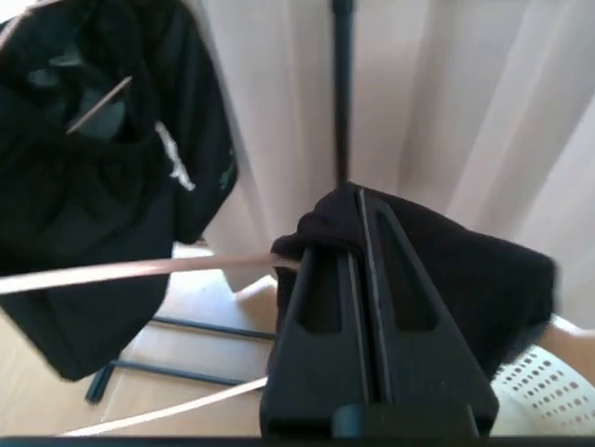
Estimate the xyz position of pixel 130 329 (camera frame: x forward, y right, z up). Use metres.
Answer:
(0.758, -0.308, -0.197)

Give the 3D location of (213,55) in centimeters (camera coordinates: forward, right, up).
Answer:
(64.9, -13.3, 27.0)

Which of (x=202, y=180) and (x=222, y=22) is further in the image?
(x=202, y=180)

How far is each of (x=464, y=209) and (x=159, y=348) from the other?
1.045 m

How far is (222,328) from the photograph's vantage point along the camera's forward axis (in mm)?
1351

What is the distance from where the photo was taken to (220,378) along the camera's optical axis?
1263 mm

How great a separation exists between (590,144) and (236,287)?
3.587 feet

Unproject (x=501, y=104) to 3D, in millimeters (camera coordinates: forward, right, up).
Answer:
(653, 345, 200)

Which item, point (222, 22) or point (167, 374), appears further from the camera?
point (167, 374)

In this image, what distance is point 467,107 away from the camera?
2.179 feet

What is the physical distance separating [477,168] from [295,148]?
370 millimetres

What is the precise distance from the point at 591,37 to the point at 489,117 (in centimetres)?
18.5

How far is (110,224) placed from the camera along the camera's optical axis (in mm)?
624

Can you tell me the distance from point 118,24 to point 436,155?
1.869 feet

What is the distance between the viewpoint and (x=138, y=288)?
0.738 meters

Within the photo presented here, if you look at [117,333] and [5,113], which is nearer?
[5,113]

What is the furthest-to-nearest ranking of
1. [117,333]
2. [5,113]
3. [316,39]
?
[117,333], [316,39], [5,113]

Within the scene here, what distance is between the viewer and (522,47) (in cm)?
56.7

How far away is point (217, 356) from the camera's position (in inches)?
51.40

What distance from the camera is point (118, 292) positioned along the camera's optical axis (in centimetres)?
69.3

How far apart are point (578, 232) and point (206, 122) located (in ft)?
2.914

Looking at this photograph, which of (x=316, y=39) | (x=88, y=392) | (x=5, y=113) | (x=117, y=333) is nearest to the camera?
(x=5, y=113)

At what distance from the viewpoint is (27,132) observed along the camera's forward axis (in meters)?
0.452
